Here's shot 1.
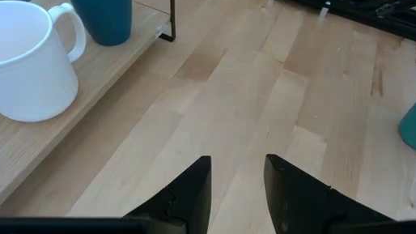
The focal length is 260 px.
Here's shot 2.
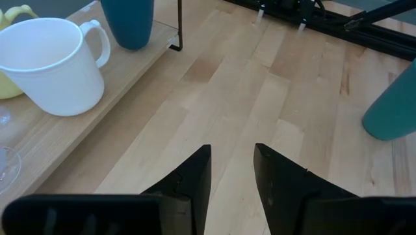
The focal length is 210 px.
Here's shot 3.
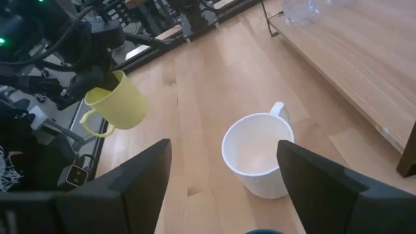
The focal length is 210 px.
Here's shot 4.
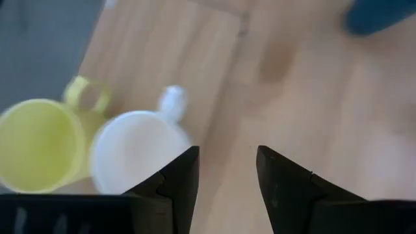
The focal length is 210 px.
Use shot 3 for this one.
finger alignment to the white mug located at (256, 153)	Right by 2.4 inches, down by 4.0 inches.
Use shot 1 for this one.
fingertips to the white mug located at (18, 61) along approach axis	4.7 inches.
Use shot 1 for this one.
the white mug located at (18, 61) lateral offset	Left by 6.5 inches.
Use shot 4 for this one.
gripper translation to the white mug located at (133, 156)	Left by 3.1 inches, down by 1.6 inches, forward by 2.7 inches.
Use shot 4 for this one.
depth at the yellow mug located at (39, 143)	8.1 inches.
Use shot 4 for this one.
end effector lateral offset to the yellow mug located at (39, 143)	Left by 7.0 inches.
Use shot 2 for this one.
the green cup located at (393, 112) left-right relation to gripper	Right.
